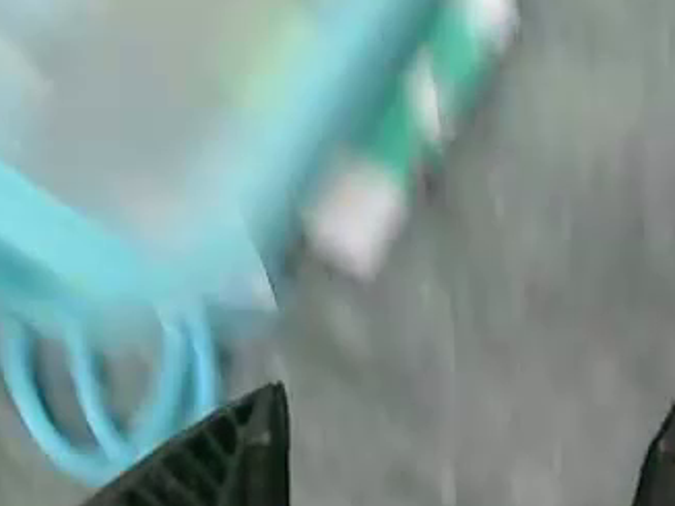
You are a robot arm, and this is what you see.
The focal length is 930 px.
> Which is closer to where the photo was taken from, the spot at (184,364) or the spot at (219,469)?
spot at (219,469)
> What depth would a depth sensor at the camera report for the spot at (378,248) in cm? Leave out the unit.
24.4
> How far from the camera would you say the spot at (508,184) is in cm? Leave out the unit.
24.6
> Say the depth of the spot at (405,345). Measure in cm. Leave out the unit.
24.4
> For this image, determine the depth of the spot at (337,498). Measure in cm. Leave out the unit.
24.3
